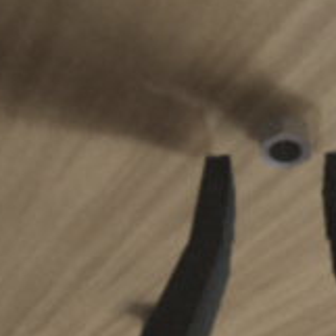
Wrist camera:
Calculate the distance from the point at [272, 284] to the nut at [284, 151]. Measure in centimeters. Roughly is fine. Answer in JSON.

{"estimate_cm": 8}

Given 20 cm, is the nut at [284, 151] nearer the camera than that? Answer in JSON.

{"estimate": true}

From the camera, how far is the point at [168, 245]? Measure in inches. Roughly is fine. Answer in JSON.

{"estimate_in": 7}

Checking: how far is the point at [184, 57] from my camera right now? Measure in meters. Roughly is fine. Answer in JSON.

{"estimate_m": 0.11}

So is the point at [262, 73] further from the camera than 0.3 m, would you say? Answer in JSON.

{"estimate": false}

